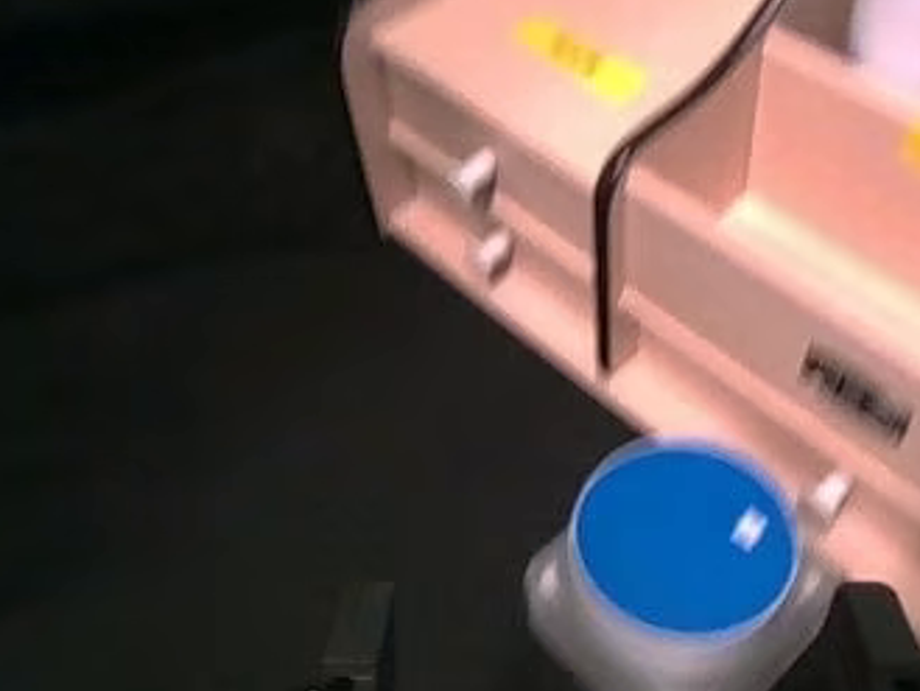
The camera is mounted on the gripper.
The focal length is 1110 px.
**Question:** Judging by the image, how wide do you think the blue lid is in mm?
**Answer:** 52

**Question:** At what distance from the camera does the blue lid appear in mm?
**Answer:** 259

